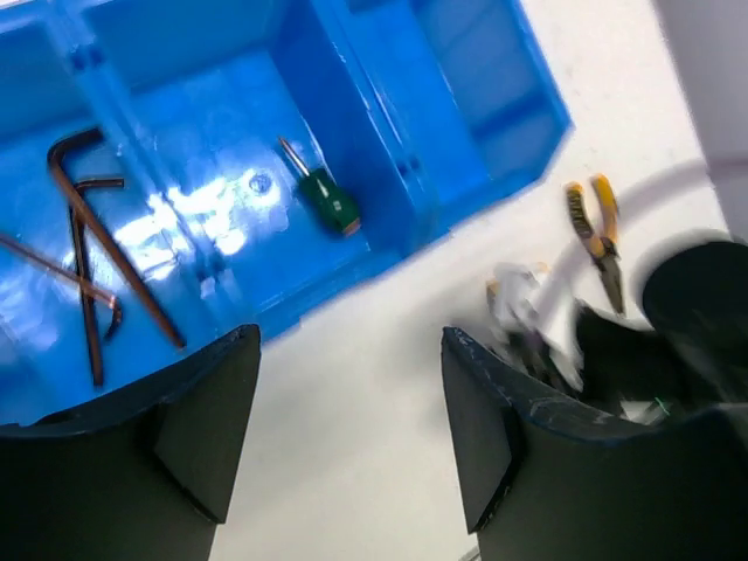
- A hand reaching in from which edge of the photo is less likely to knock the hex key near column 89, row 137, left or right?
- Right
- To centre the hex key near column 89, row 137 in a zoomed-in view, which direction should the image itself be dragged, left or right?
- Right
